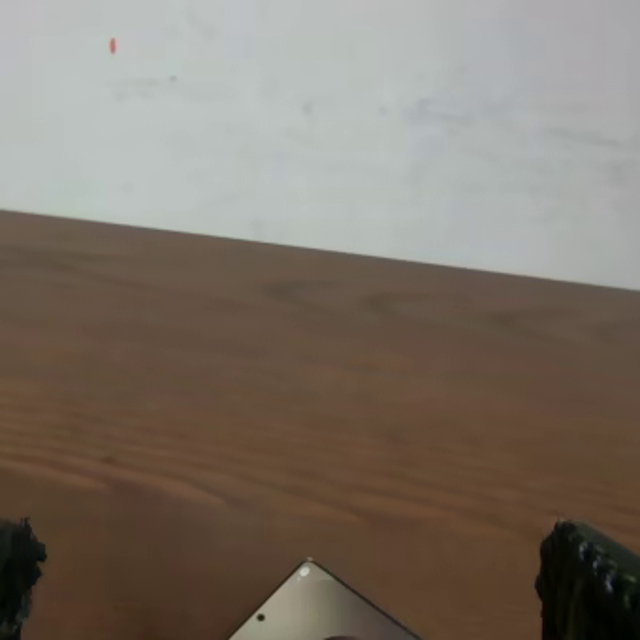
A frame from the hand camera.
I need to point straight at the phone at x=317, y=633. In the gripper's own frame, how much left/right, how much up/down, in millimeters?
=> To line the gripper up with the phone at x=317, y=633 in its own frame, it should move 11 millimeters right and 152 millimeters down.
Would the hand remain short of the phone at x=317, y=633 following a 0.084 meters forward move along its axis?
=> Yes.
